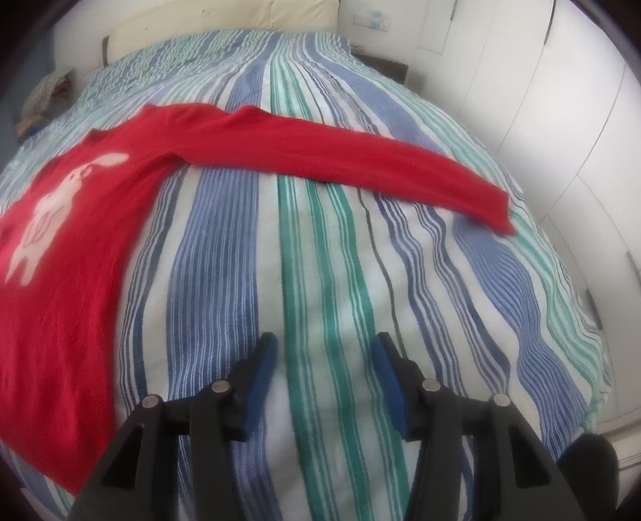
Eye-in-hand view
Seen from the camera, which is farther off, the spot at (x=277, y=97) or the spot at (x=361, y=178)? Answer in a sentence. Between the spot at (x=277, y=97) and the spot at (x=361, y=178), the more distant from the lens is the spot at (x=277, y=97).
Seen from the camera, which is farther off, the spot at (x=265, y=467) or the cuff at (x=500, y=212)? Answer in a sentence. Between the spot at (x=265, y=467) and the cuff at (x=500, y=212), the more distant from the lens is the cuff at (x=500, y=212).
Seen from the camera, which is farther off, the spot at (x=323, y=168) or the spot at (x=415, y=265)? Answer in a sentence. Between the spot at (x=323, y=168) and the spot at (x=415, y=265), the more distant from the lens is the spot at (x=323, y=168).
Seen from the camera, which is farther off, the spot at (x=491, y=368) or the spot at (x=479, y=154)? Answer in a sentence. Between the spot at (x=491, y=368) and the spot at (x=479, y=154), the more distant from the lens is the spot at (x=479, y=154).
